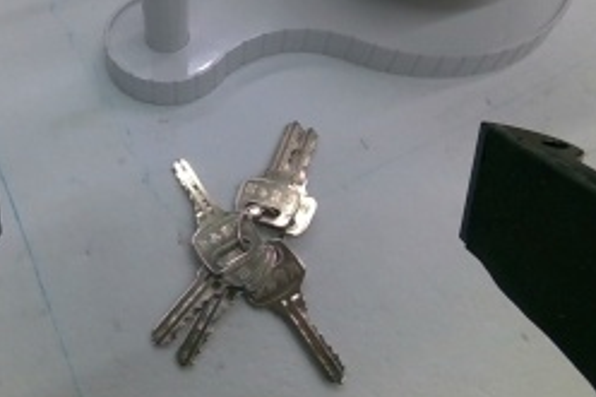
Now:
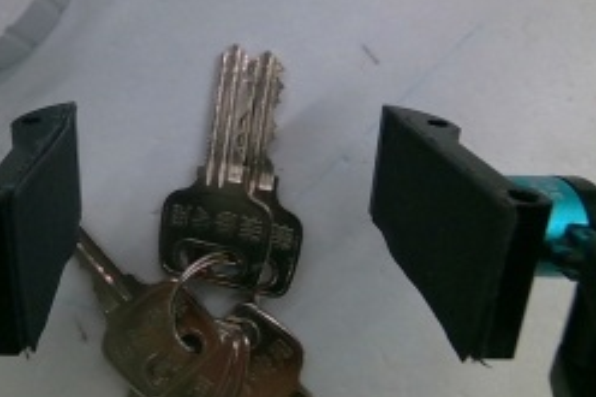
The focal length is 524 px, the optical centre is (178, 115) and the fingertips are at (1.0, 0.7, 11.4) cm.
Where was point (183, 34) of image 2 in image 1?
[271, 111]
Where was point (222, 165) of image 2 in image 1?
[280, 166]
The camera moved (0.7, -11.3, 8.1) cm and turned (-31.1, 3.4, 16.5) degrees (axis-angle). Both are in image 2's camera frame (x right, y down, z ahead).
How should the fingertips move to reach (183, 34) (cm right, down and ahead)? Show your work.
In image 1: (271, 111)
Lens distortion: small
Corrected for the turn = (271, 111) rotated by (31.1, -3.4, -16.5) degrees = (201, -230)
Disparity in y = -230 - 34 = -264 px
Pixels from centre = -230 - 115 = -345 px
Depth = (focal length × move down - pixels from centre × move ahead) / disparity = (524 × (-11.3) - (-345) × 8.1) / (-264) = (-5921.2 - (-2794.5)) / (-264) = -3126.7 / (-264) = 11.8 cm
Right of the camera = (x - centre x) × depth / focal length = (183 - 178) × 11.8 / 524 = 0.1 cm
Down from the camera = (y - centre y) × depth / focal length = (34 - 115) × 11.8 / 524 = -1.8 cm
From the fingertips = (right, down, depth) - fingertips = (0.1, -1.8, 11.8) - (1.0, 0.7, 11.4) = (-0.9, -2.5, 0.4) cm
Would closing now pinch that exact spot? no
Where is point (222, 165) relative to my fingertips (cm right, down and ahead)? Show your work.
In image 1: (280, 166)
Lens distortion: small
Corrected for the turn = (280, 166) rotated by (31.1, -3.4, -16.5) degrees = (224, -162)
Disparity in y = -162 - 165 = -327 px
Pixels from centre = -162 - 115 = -277 px
Depth = (focal length × move down - pixels from centre × move ahead) / disparity = (524 × (-11.3) - (-277) × 8.1) / (-327) = (-5921.2 - (-2243.7)) / (-327) = -3677.5 / (-327) = 11.2 cm
Right of the camera = (x - centre x) × depth / focal length = (222 - 178) × 11.2 / 524 = 0.9 cm
Down from the camera = (y - centre y) × depth / focal length = (165 - 115) × 11.2 / 524 = 1.1 cm
From the fingertips = (right, down, depth) - fingertips = (0.9, 1.1, 11.2) - (1.0, 0.7, 11.4) = (-0.1, 0.4, -0.2) cm
Would closing now pinch that exact spot? yes
